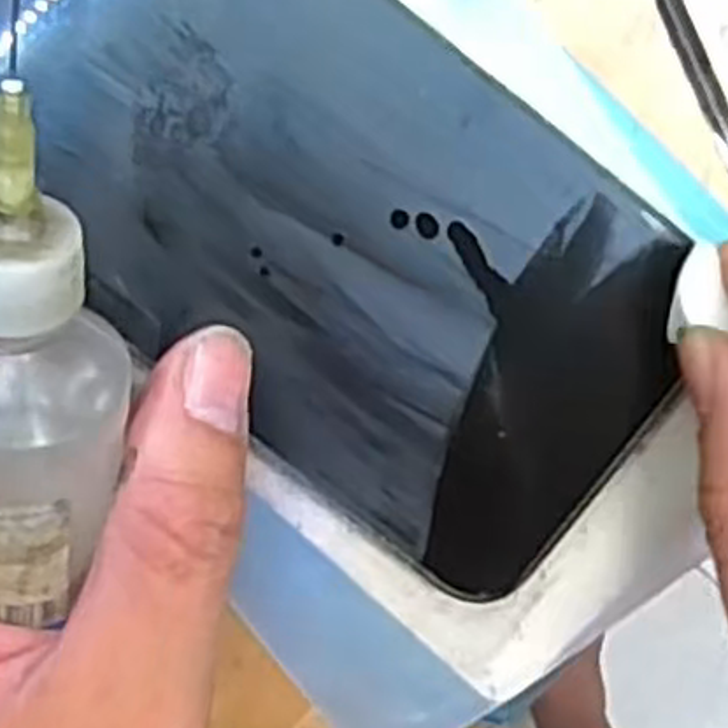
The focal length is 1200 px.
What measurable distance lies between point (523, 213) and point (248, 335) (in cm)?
5.2

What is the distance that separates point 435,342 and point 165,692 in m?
0.07

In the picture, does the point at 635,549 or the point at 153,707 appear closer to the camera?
the point at 153,707

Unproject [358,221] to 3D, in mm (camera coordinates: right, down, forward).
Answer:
(-1, -25, 205)

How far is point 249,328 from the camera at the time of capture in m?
0.21

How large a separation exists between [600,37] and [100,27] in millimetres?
181

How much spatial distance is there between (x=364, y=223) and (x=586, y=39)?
0.16m

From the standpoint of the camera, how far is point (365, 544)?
22.0 centimetres

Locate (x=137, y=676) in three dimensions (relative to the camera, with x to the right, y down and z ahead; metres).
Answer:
(-0.035, 0.048, 0.188)

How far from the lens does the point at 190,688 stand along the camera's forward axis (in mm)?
192

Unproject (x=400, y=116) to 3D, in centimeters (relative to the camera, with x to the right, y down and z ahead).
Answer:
(0.6, -4.2, 20.2)

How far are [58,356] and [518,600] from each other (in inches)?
3.82

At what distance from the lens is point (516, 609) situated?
8.85 inches

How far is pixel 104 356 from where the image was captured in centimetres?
18.6

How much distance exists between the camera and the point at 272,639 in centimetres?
22.5

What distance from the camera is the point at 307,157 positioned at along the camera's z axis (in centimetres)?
20.2

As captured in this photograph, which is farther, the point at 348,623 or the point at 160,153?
the point at 348,623

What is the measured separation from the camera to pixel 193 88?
0.20m

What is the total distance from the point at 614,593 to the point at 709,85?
6.85 inches

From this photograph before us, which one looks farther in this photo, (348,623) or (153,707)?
(348,623)

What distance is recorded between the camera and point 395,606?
0.732 ft
